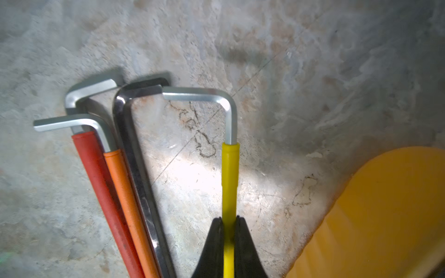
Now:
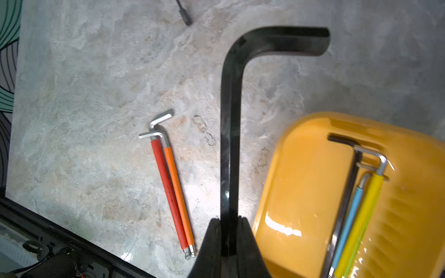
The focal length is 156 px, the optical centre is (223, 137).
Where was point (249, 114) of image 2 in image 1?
[294, 105]
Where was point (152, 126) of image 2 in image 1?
[72, 102]
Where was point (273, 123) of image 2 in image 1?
[340, 131]
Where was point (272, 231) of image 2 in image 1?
out of view
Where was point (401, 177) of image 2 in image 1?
out of view
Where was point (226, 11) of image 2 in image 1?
out of view
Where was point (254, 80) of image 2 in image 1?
[322, 28]
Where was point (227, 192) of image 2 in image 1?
moved
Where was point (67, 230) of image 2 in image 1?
out of view
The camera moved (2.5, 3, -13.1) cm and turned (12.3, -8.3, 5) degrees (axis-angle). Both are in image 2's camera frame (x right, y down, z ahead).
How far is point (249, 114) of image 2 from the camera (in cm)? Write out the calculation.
In image 1: (294, 105)
Lens distortion: small
With the camera's turn undone = (294, 105) rotated by (-12.3, 8.3, -5) degrees = (319, 130)
Disparity in x = 319 - 249 = 70 px
Pixels from centre = 319 - 223 = 96 px
Depth = (focal length * move right - pixels from centre * move ahead) / disparity = (156 * 2.5 - 96 * (-13.1)) / 70 = (390 - (-1257.6)) / 70 = 1647.6 / 70 = 23.5 cm
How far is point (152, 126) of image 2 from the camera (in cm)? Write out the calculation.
In image 1: (72, 102)
Lens distortion: small
With the camera's turn undone = (72, 102) rotated by (-12.3, 8.3, -5) degrees = (112, 149)
Disparity in x = 112 - 152 = -40 px
Pixels from centre = 112 - 223 = -111 px
Depth = (focal length * move right - pixels from centre * move ahead) / disparity = (156 * 2.5 - (-111) * (-13.1)) / (-40) = (390 - 1454.1) / (-40) = -1064.1 / (-40) = 26.6 cm
